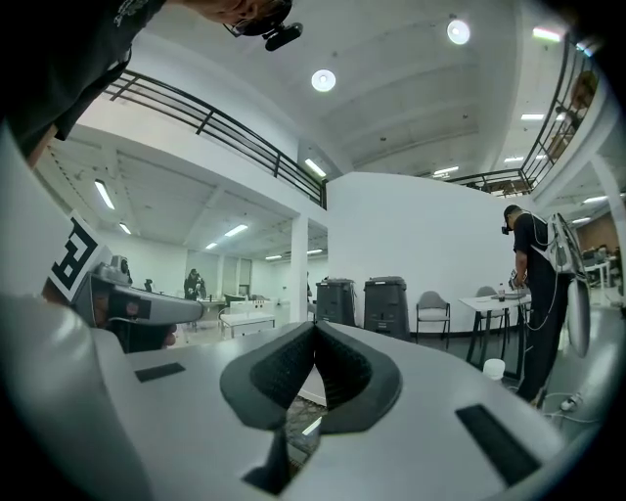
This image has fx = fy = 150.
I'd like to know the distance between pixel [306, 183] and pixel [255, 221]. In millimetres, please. 1603 mm
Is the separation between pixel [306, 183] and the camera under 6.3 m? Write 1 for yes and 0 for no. 1
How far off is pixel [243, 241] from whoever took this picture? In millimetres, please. 4882 mm
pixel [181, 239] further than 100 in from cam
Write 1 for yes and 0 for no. 1
